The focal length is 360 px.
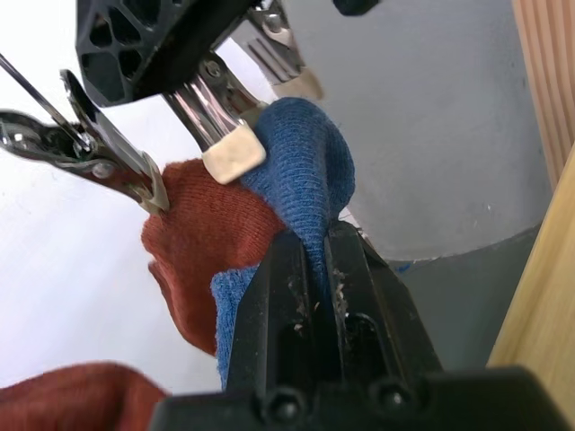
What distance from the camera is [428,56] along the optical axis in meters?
0.673

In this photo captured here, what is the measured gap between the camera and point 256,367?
0.062 metres

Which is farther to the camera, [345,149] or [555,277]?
[555,277]

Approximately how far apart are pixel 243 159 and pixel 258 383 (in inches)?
2.55

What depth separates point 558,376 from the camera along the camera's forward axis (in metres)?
0.184

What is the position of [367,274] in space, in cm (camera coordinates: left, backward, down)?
(-1.6, -7.3, 1.2)

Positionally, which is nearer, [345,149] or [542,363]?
[345,149]

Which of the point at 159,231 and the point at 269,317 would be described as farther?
the point at 159,231

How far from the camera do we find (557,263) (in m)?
0.233

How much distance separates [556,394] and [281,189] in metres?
0.185

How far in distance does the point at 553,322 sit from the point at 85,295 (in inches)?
28.60

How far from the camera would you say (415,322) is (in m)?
0.066

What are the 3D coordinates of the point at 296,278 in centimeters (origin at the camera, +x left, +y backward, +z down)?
(-0.1, -7.5, 1.3)

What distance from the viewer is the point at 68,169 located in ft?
0.331

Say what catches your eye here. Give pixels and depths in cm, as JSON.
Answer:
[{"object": "blue sock", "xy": [302, 171], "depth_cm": 10.0}, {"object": "metal clip", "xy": [220, 126], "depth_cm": 10.2}]

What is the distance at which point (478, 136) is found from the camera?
741 millimetres

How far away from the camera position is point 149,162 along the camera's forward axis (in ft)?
0.394

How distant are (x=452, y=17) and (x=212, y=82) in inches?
26.59
